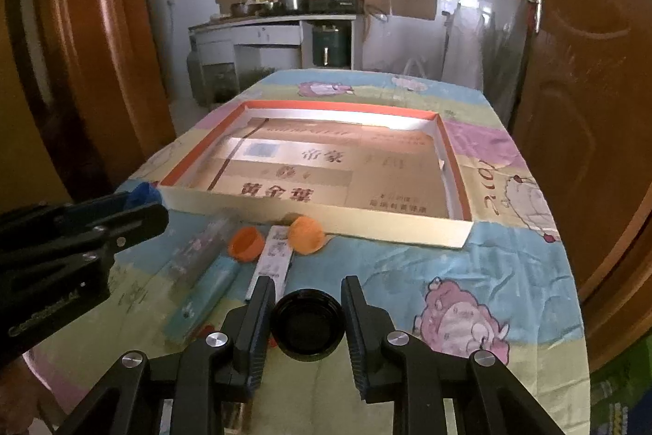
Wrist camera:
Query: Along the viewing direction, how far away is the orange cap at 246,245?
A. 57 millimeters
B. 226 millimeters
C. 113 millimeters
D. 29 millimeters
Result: B
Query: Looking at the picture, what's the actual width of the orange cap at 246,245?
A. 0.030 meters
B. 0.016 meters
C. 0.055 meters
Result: A
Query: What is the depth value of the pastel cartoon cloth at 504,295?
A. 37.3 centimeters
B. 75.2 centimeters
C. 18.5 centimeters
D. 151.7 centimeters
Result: C
